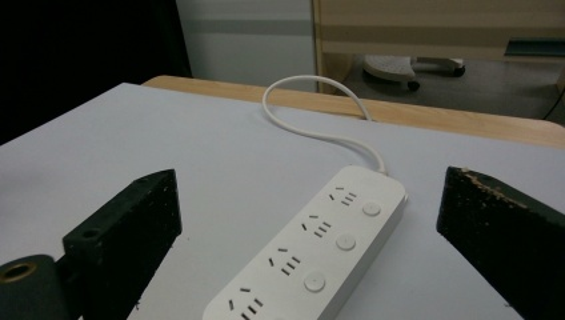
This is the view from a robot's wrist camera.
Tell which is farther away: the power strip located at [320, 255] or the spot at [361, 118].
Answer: The spot at [361, 118].
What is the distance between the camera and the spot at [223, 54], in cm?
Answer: Close to 151.1 cm.
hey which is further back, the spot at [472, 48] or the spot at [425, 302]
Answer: Looks like the spot at [472, 48].
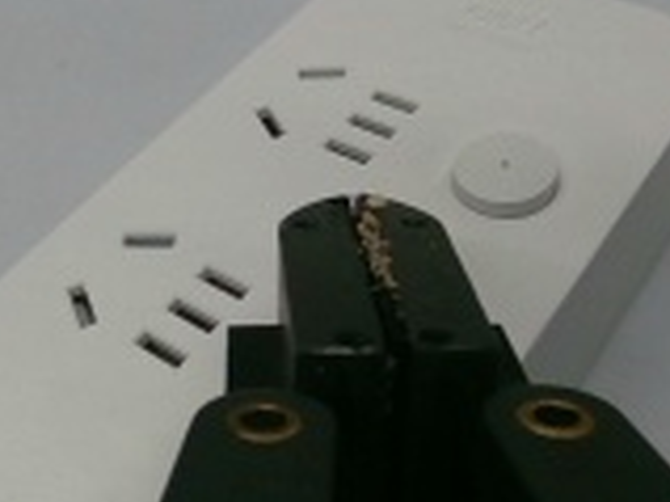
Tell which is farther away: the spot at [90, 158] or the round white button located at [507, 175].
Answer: The spot at [90, 158].
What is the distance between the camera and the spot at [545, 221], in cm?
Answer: Close to 12.4 cm.
